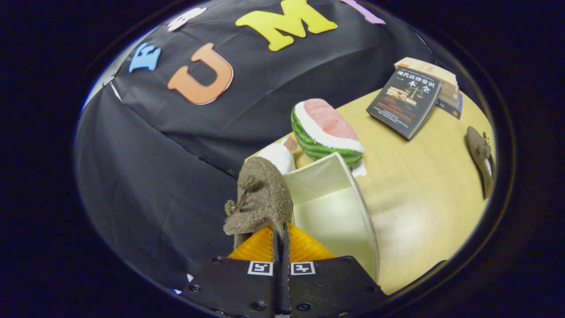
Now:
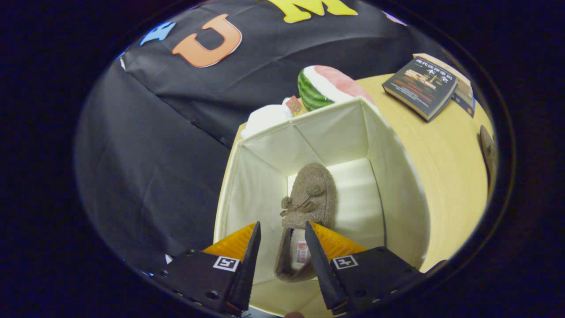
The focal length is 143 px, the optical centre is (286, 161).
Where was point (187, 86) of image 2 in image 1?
[190, 123]
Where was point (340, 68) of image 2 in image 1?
[328, 95]
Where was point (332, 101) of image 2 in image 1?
[320, 145]
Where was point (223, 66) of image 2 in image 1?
[221, 103]
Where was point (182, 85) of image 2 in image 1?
[185, 123]
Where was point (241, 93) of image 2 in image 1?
[242, 129]
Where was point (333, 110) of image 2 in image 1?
[317, 165]
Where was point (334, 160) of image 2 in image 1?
[328, 192]
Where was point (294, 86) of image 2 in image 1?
[289, 119]
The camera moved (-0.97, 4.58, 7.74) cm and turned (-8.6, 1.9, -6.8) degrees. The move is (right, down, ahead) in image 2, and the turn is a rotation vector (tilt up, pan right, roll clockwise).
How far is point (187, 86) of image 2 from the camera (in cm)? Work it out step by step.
In image 1: (190, 123)
Lens distortion: too large to triangulate
Estimated depth ≈ 46.8 cm
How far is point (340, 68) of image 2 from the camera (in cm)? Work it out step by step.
In image 1: (328, 95)
Lens distortion: too large to triangulate
Estimated depth ≈ 44.3 cm
